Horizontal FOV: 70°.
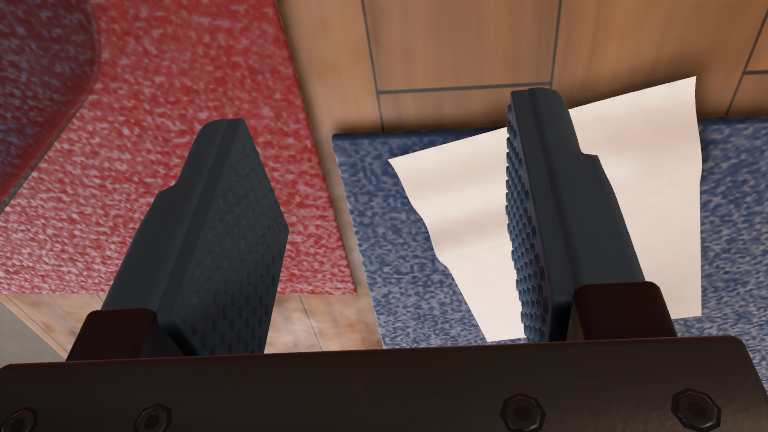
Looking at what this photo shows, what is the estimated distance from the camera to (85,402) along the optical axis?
6.9 centimetres

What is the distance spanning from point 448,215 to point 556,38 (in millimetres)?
128

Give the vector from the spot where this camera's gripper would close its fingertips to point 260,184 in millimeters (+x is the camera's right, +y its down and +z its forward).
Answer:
(-29, 4, -5)

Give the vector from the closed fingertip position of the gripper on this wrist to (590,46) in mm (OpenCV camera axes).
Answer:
(99, -70, 134)

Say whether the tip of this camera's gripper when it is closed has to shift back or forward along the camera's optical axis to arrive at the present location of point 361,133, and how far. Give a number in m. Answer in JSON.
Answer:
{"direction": "forward", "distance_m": 0.181}

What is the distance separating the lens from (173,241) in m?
0.096

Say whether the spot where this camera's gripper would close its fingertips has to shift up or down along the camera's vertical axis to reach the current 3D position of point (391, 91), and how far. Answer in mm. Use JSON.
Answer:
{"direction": "up", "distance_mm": 55}

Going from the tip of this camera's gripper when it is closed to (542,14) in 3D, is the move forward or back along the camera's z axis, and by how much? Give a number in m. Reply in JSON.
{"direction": "forward", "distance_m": 0.125}

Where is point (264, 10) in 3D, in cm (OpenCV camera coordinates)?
(-5.6, -9.7, 26.1)

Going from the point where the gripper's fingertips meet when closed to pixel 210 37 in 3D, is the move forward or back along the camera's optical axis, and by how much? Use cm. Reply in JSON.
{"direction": "forward", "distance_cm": 14.4}

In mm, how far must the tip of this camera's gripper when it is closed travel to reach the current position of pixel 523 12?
163

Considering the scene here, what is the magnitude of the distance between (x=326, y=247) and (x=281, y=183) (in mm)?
66

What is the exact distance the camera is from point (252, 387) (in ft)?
0.221

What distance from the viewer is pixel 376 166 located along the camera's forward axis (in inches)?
12.84

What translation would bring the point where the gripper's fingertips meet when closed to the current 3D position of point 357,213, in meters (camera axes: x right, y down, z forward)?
(-0.017, 0.010, 0.227)

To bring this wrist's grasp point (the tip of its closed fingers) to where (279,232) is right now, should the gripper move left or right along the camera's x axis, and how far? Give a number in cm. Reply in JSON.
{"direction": "left", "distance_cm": 2.6}

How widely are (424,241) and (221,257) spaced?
0.902 feet

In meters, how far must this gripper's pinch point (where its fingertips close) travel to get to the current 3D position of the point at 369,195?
0.214

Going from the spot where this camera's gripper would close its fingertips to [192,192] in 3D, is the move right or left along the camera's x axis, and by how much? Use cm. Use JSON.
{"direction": "left", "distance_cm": 3.7}

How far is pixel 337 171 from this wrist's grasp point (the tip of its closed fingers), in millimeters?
213
